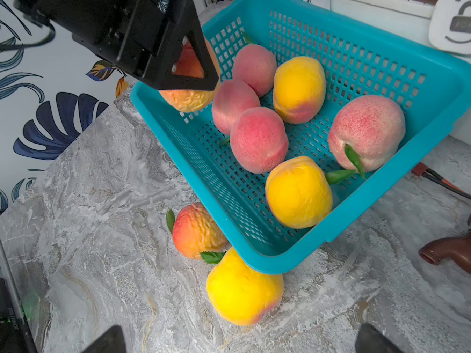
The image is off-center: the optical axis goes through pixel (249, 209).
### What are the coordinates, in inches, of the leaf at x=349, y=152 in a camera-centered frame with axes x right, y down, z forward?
[4.8, -2.2, 10.4]

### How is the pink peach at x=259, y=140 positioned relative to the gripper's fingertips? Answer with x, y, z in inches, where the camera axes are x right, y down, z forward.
[0.7, -4.9, 7.4]

